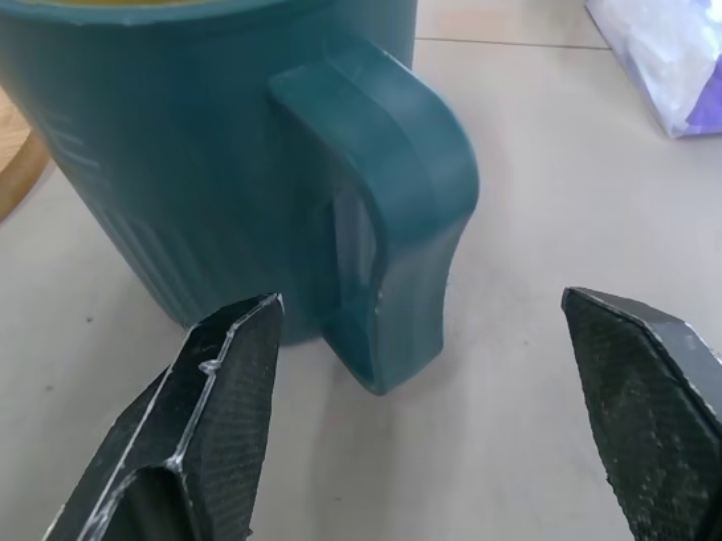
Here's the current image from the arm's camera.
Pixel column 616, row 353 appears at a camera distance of 8.0 cm.
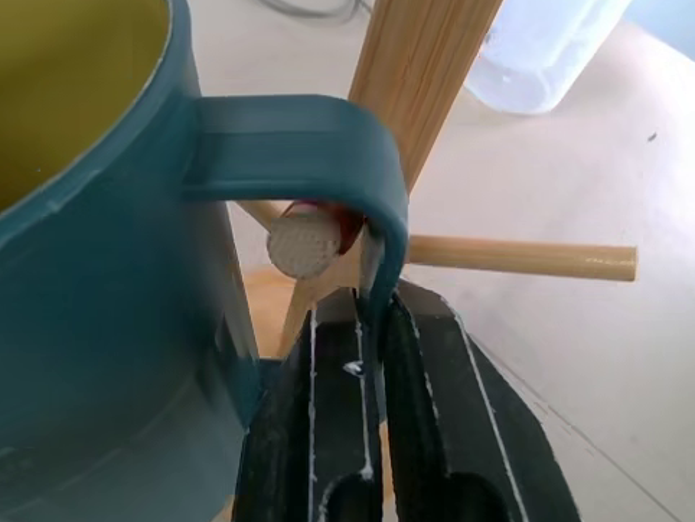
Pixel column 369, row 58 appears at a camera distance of 10.6 cm.
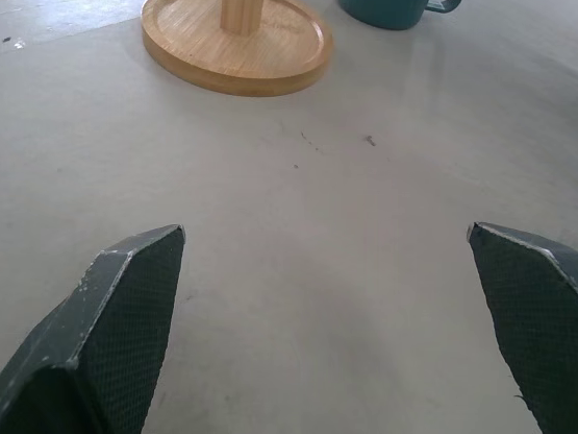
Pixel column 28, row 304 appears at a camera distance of 12.2 cm.
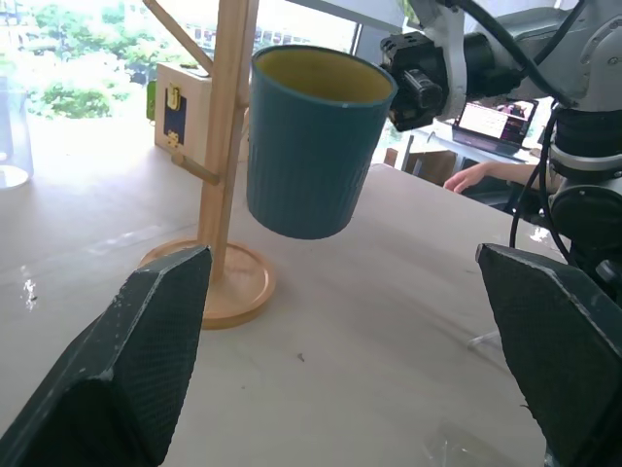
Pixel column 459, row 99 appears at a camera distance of 28.1 cm.
